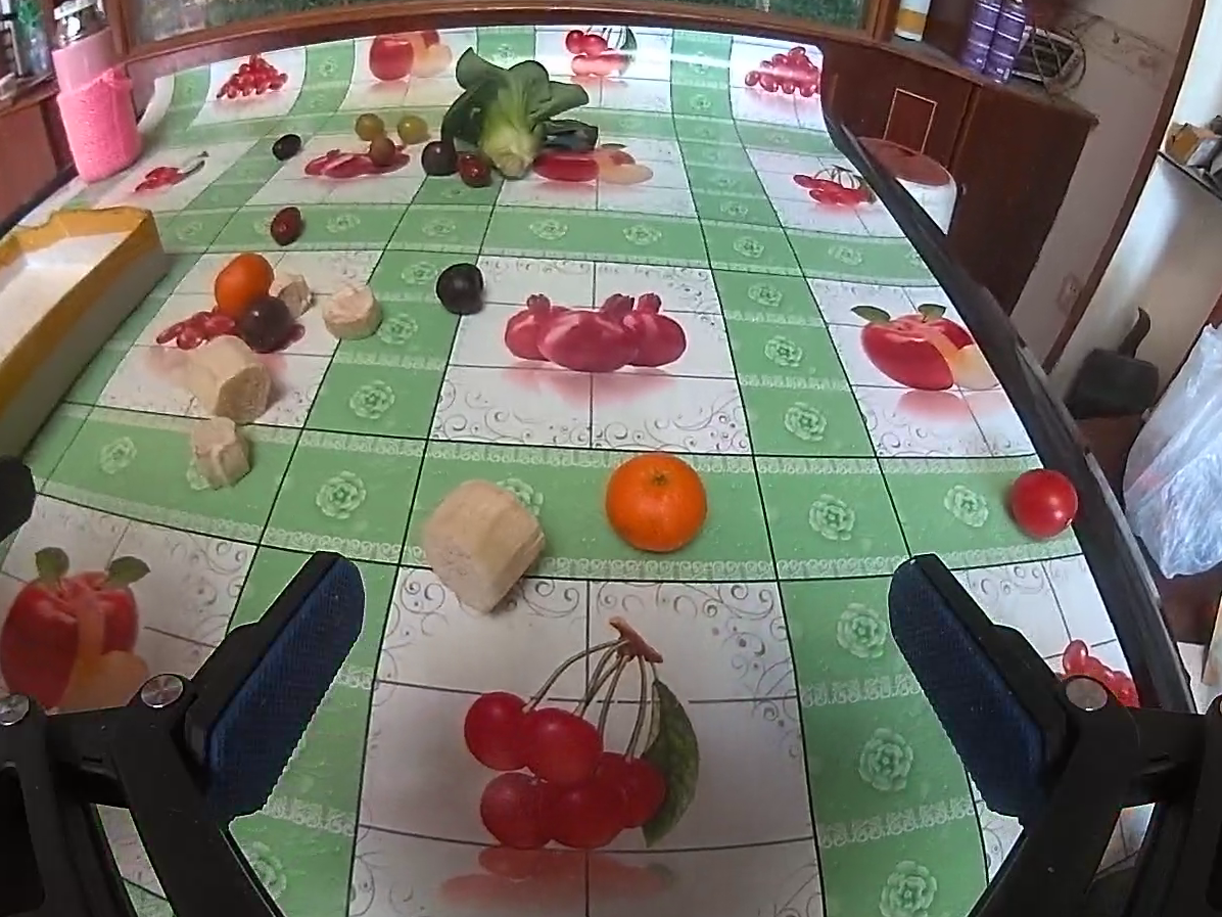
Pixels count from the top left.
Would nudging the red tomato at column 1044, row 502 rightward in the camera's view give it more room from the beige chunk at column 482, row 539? yes
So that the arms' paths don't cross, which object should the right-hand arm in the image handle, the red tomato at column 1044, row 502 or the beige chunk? the red tomato
